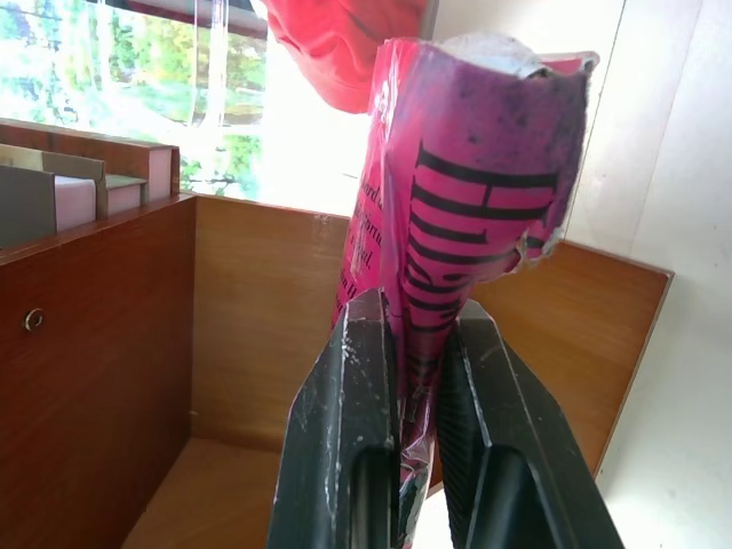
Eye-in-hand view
For the pink book seen at column 480, row 172 and pixel column 681, row 176, which is farther from the camera?
A) pixel column 681, row 176 B) the pink book seen at column 480, row 172
-> A
Range to pixel column 597, row 363?
A) 24.5 cm B) 12.2 cm
-> A
I want to know how far pixel column 492, row 382 is from the camera.
A) 1.9 cm B) 3.5 cm C) 6.4 cm
-> C
How far does pixel column 52, row 203 lie from the point of view of this shot?
A) 34.9 cm B) 16.1 cm
-> B
